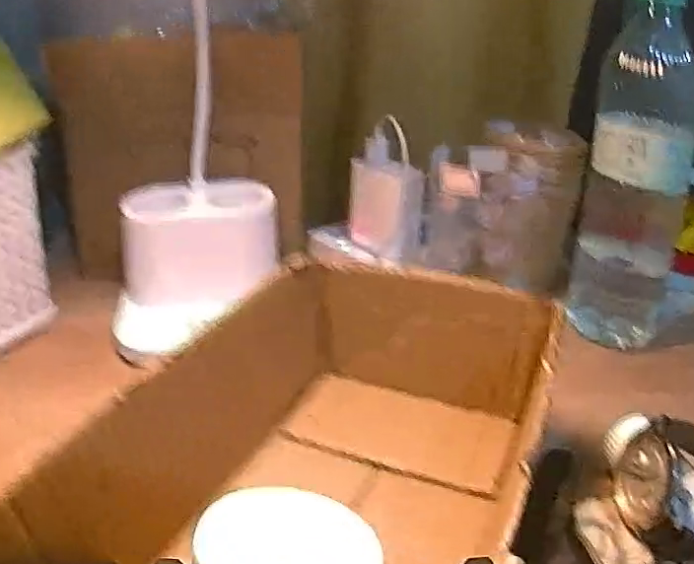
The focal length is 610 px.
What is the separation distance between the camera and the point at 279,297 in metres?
0.276

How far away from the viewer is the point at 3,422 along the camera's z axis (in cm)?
27.0

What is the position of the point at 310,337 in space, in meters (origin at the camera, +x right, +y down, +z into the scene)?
(-0.018, 0.027, 0.301)

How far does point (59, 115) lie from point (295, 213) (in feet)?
0.585

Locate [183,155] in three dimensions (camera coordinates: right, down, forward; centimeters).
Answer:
(-10.2, -8.4, 37.5)

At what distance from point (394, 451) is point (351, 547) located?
15.0 centimetres

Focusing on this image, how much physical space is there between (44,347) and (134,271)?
0.071 metres

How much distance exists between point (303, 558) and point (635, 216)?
11.65 inches

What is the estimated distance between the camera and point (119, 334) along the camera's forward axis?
0.326 m

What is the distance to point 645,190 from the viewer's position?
317 millimetres

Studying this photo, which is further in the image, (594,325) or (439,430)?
(594,325)

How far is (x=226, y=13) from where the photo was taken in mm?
416

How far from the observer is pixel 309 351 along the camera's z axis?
0.990ft

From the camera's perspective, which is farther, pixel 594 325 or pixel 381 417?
pixel 594 325

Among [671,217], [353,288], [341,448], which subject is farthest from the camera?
[671,217]

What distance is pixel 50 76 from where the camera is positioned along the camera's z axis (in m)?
0.334

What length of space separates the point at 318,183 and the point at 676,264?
0.958 feet

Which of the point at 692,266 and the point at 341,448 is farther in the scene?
the point at 692,266

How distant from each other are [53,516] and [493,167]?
12.31 inches

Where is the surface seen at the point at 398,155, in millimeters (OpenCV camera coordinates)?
(36, -89, 416)

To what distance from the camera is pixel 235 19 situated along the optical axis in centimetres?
41.3

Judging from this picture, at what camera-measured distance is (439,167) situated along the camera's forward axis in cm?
34.0

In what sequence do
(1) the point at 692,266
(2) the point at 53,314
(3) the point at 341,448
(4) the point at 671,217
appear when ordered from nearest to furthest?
1. (3) the point at 341,448
2. (4) the point at 671,217
3. (2) the point at 53,314
4. (1) the point at 692,266
